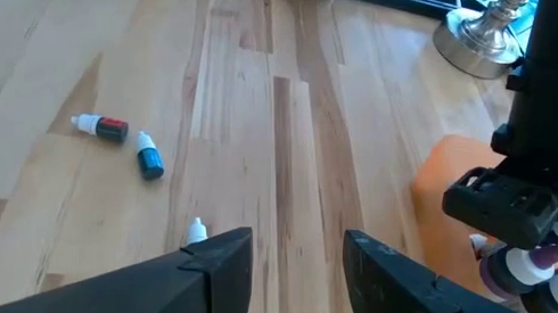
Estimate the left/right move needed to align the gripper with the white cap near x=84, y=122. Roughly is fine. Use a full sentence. Relative to the jaws, the side-to-side position of the white cap near x=84, y=122 is 175 millimetres left.
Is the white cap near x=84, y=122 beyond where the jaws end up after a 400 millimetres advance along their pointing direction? no
